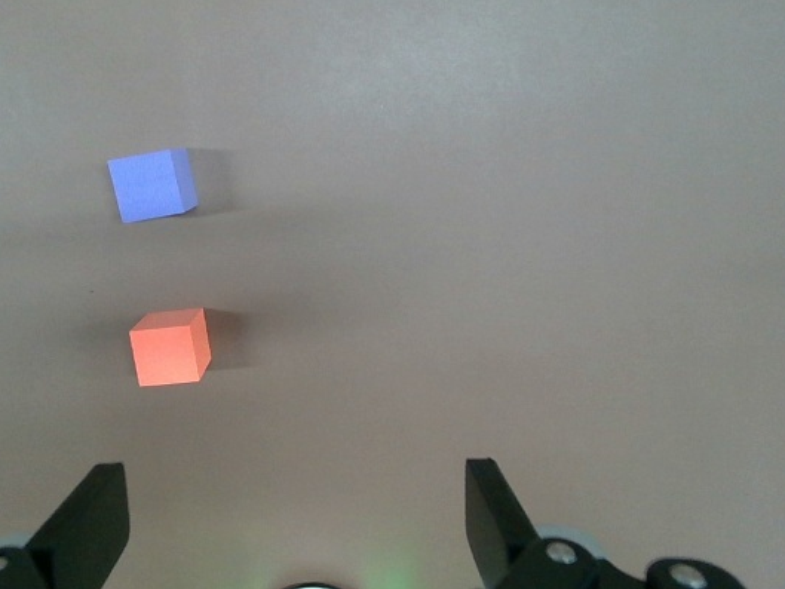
Question: Measuring x from the photo's centre, increasing to the left, is the orange block at (x=171, y=340)'s horizontal error positive or negative?
(1) negative
(2) positive
Answer: 2

Question: With the camera held level facing north, which way from centre lies the orange block at (x=171, y=340), east or west?
(1) west
(2) east
Answer: 1

